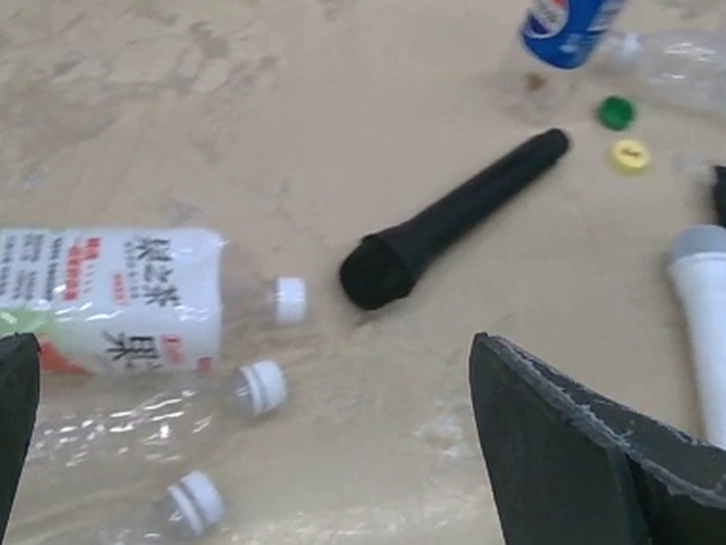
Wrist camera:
[request] Hit the white cap near 195,494 sideways toward the nearest side edge of the frame. Which way is that, right or left?
[reply] left
[request] If this image were mirrored top-to-bottom, would the white cap near 195,494 then be to the left or right of the black microphone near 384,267?
[reply] left
[request] A curtain is lowered over the photo from its top edge. Which of the black microphone or the white cap near 195,494 gets covered first?
[reply] the black microphone
